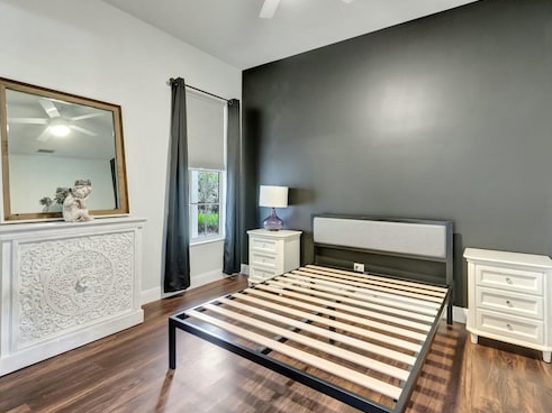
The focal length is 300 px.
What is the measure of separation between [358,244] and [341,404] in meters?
1.70

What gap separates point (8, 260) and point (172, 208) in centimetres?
147

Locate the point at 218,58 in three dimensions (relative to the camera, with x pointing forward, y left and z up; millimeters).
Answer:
(3836, 739, 1901)

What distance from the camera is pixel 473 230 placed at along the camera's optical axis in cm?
274

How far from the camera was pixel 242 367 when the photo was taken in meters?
2.05

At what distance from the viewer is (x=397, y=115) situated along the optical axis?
3.08 m

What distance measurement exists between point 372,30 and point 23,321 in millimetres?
3930

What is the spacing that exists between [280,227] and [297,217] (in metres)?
0.25

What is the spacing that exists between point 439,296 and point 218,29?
3.26 meters

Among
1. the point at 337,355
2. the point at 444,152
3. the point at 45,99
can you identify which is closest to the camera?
the point at 337,355

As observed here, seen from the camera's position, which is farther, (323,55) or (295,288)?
(323,55)

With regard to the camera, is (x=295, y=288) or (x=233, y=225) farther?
(x=233, y=225)

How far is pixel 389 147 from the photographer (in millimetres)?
3132

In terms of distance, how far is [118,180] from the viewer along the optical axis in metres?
2.82

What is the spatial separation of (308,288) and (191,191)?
6.32ft

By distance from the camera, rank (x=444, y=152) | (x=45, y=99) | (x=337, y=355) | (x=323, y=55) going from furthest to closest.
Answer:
(x=323, y=55), (x=444, y=152), (x=45, y=99), (x=337, y=355)

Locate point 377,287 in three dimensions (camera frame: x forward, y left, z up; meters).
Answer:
(2.63, -0.86, -0.69)

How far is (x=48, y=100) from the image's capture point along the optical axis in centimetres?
237

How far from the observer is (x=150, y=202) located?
3171 millimetres

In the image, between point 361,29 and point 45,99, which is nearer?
point 45,99

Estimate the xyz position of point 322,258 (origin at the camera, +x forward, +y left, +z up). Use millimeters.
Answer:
(3535, -527, -595)

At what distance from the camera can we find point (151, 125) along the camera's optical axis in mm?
3139

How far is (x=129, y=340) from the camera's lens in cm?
244
